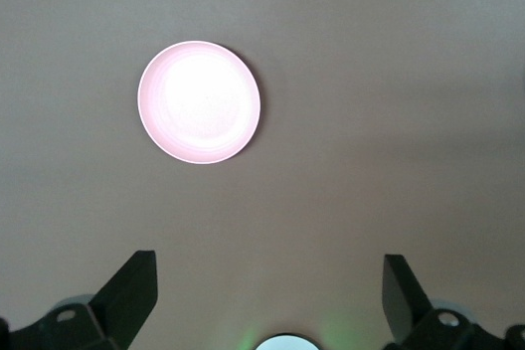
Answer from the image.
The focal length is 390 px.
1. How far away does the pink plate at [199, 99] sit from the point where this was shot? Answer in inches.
24.8 in, roughly.
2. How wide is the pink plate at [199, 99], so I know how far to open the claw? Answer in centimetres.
I'd say 19.4 cm.
